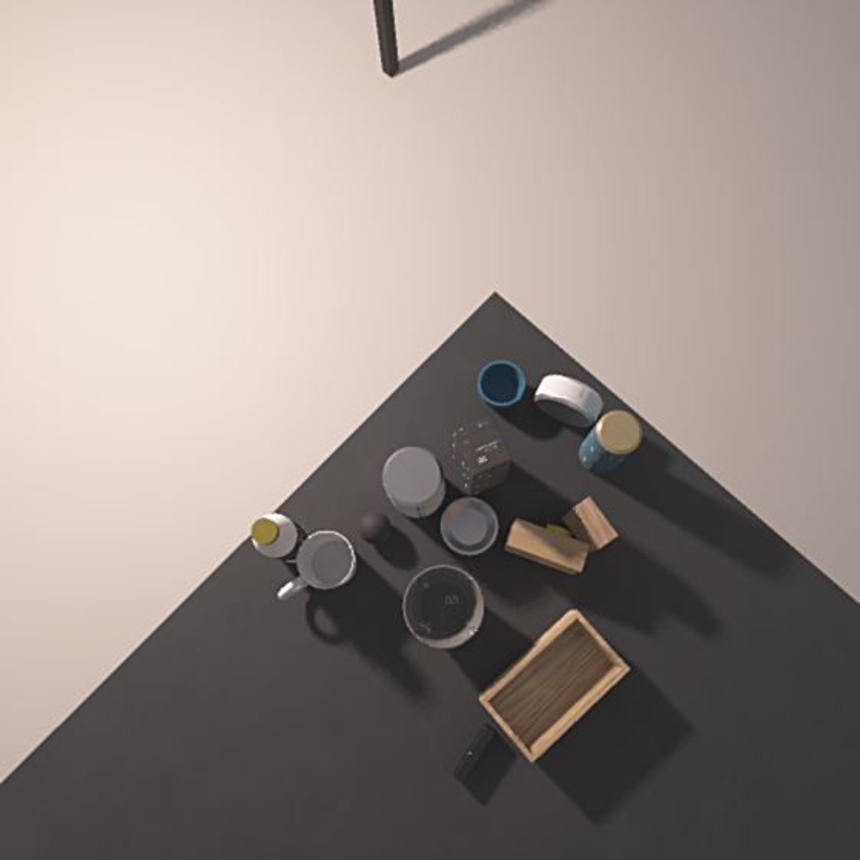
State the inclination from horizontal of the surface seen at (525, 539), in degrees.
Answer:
1
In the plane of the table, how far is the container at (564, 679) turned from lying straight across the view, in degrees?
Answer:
41
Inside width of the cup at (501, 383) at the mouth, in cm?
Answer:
5.7
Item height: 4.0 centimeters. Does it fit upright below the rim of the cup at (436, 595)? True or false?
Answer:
true
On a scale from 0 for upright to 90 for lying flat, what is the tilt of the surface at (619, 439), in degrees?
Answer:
90
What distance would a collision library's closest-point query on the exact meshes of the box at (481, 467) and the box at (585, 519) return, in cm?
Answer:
9.0
